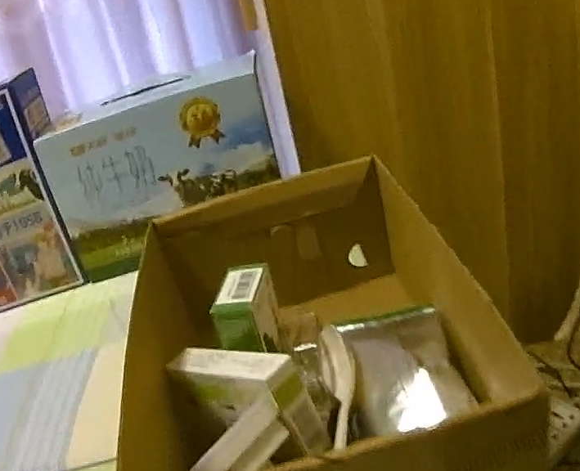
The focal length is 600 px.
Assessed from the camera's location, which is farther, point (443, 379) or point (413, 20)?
point (413, 20)

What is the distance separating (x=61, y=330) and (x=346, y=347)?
0.404 meters

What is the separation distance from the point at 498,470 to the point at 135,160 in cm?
55.4

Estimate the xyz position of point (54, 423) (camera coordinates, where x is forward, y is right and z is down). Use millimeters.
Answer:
(543, -233, 170)

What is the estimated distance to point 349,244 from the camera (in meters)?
0.583

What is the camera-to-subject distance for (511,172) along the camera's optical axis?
91.4cm

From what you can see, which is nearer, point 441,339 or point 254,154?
point 441,339

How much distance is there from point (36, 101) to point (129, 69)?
0.914 meters

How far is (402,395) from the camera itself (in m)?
0.387

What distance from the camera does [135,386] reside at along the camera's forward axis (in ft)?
1.181

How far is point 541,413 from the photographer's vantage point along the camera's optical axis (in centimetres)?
26.0

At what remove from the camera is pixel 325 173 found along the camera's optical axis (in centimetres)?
55.0

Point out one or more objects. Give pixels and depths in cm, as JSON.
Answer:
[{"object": "power strip", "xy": [566, 427], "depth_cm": 72.2}, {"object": "white spoon", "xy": [339, 367], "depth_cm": 42.0}, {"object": "silver foil pouch", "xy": [404, 371], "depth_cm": 39.9}, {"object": "green-and-white carton", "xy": [245, 306], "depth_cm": 41.1}, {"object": "white box", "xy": [240, 383], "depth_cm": 37.9}]

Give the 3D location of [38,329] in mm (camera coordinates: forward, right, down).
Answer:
(705, -312, 103)

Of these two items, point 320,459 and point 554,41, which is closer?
point 320,459

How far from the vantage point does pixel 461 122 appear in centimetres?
87.0

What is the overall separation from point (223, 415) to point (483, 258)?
2.240 ft

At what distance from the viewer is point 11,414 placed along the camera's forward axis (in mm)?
570
